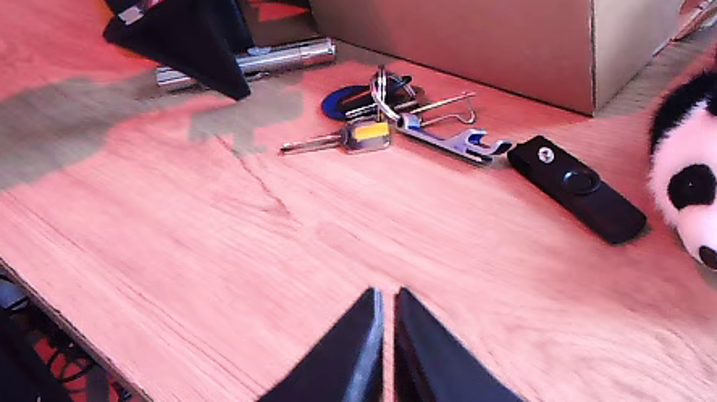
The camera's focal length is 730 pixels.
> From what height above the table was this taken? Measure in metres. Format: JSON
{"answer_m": 0.226}
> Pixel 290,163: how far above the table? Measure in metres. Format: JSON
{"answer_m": 0.000}
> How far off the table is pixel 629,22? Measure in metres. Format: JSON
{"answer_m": 0.036}
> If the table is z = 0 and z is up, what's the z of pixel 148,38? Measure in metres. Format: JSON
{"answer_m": 0.060}
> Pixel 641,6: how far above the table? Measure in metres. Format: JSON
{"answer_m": 0.038}
